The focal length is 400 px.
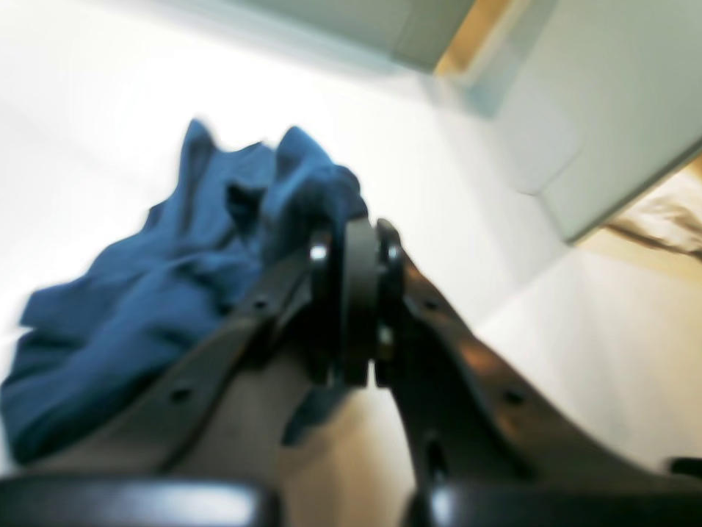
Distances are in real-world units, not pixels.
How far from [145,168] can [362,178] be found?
0.208 m

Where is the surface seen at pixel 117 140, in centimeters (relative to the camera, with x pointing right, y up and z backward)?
(-19.3, 10.2, -32.7)

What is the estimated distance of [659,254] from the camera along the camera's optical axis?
24.55 inches

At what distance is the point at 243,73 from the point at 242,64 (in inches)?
0.67

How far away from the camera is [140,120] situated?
0.350 m

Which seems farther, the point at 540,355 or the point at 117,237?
the point at 540,355

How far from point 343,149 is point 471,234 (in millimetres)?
173

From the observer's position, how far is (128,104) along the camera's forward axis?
0.355 meters

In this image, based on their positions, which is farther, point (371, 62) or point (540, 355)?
point (371, 62)

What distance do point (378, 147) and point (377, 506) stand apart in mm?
367

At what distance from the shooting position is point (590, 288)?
19.47 inches

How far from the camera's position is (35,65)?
0.342 m

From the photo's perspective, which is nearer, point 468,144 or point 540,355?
point 540,355

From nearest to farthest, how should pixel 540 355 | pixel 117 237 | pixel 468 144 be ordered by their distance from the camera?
pixel 117 237 < pixel 540 355 < pixel 468 144

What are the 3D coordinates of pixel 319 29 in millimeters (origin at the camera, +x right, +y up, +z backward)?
(-47, 351, -600)

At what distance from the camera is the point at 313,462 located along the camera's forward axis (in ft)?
0.833

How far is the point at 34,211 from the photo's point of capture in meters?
0.266

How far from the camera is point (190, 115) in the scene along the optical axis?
1.235 ft

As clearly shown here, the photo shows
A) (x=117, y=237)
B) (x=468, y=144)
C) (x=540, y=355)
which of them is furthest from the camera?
(x=468, y=144)

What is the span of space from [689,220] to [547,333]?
0.565 meters

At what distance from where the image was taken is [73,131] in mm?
316

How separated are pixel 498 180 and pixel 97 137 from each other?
18.47 inches

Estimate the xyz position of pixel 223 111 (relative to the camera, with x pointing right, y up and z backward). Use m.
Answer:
(-0.128, 0.152, -0.400)
